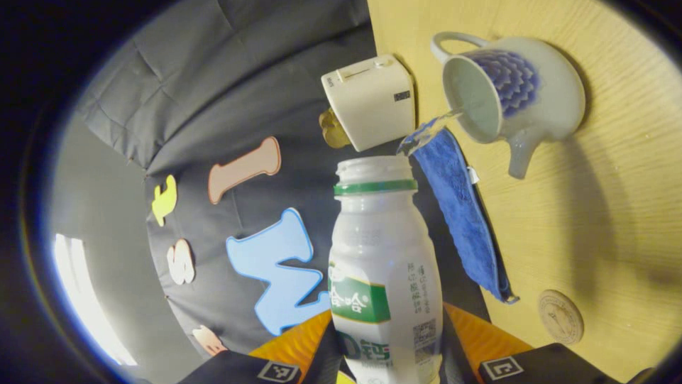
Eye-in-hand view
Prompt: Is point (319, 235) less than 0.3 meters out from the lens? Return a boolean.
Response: False

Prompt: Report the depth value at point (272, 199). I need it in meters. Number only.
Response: 0.657

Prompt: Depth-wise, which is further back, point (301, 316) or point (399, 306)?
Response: point (301, 316)

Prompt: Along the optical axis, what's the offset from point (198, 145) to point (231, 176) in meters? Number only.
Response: -0.119

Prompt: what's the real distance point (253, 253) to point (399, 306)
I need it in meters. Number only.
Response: 0.652

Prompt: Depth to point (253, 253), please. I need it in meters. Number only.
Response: 0.642

